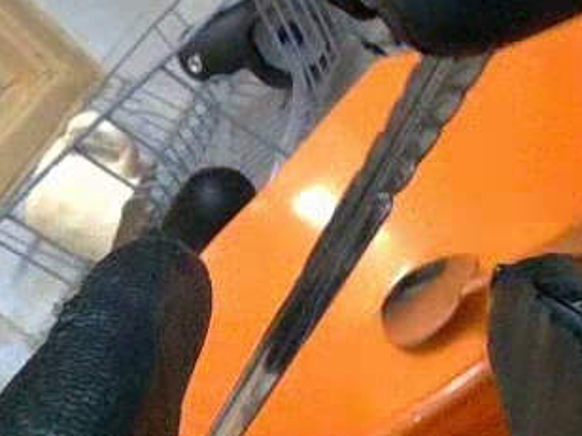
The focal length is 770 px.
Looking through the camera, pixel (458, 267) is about 27 centimeters away.
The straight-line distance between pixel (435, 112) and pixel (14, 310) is 54 centimeters.
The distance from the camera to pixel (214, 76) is 64 centimeters.
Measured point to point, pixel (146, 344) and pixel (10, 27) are 69 centimeters apart.
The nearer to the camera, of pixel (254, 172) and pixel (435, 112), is pixel (435, 112).
